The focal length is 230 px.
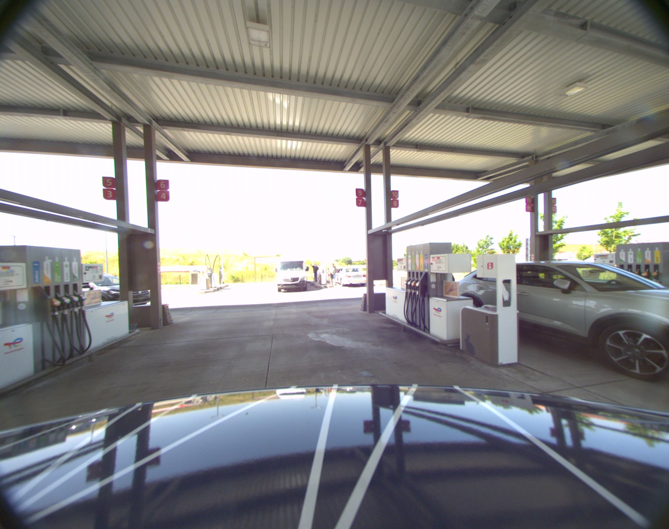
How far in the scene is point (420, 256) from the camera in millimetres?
4970

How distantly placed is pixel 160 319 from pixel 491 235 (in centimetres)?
3868

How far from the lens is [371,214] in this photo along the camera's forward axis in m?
7.63

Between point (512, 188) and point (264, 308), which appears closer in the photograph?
point (512, 188)

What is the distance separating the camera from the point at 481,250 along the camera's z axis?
116 feet

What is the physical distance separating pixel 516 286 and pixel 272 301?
10.7 meters

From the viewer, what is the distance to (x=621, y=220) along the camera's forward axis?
1978 centimetres

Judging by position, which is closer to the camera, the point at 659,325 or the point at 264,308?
the point at 659,325

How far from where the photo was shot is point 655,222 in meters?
6.24

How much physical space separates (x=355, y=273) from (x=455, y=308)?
12640 millimetres

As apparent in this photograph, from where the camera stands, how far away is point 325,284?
1768 cm

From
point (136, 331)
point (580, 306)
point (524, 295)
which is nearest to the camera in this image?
point (580, 306)

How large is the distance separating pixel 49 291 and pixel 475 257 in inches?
1576

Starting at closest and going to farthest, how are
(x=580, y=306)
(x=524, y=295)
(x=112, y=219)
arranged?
(x=580, y=306), (x=524, y=295), (x=112, y=219)

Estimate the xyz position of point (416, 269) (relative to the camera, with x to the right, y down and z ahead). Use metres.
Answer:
(1.78, 0.05, 5.17)

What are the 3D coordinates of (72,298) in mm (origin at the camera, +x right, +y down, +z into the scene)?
(-4612, 543, 4111)

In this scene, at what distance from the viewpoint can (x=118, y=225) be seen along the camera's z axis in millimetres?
6151

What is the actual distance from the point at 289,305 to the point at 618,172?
32.9ft

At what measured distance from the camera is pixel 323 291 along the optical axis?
15744mm

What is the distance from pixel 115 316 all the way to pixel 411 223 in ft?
21.9

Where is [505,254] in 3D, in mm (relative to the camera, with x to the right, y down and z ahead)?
(21044, -1625, 29099)

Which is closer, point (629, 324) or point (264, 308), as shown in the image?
point (629, 324)

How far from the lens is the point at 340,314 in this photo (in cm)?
833
